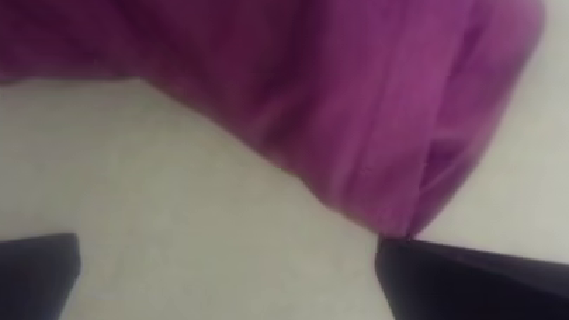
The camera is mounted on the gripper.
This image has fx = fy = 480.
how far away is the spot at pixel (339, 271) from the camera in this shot about 18.4 cm
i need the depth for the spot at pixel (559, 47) about 18.6 cm
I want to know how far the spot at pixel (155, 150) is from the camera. about 22.7 cm
